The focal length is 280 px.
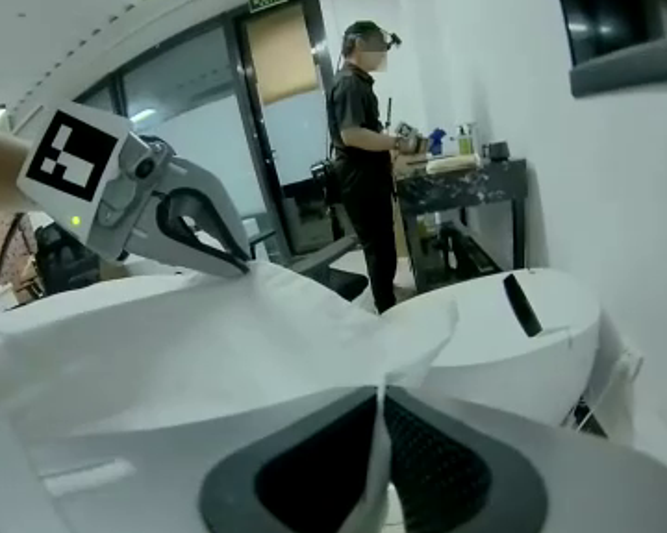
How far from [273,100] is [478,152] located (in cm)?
206.0

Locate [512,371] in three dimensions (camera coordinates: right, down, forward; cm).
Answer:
(40.3, 25.1, 54.3)

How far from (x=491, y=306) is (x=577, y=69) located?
757mm

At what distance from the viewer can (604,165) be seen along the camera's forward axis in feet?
1.46

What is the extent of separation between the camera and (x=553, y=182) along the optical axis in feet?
2.27

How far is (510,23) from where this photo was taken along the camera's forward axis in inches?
25.00

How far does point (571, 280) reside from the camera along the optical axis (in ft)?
2.10

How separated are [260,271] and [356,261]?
2.38 metres

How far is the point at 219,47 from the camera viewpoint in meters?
2.27

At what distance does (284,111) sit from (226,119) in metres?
0.60

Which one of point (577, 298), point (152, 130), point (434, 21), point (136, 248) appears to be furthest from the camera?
point (152, 130)

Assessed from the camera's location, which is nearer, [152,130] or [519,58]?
[519,58]

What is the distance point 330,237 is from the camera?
9.766 ft

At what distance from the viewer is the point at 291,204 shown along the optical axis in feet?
9.48

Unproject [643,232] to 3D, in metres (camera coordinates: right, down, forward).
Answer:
(0.641, -0.063, 0.365)

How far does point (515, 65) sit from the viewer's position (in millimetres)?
709

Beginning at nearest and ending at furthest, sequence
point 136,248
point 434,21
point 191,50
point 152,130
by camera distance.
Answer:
1. point 136,248
2. point 434,21
3. point 191,50
4. point 152,130

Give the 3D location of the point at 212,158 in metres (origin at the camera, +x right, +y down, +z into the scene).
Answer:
(-1.277, -1.091, 2.718)

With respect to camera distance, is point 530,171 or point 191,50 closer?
point 530,171

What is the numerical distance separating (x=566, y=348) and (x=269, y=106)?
287.9 cm

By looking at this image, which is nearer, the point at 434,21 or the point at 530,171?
the point at 530,171

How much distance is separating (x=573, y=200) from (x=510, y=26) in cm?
66.3

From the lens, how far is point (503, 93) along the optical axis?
0.87 meters
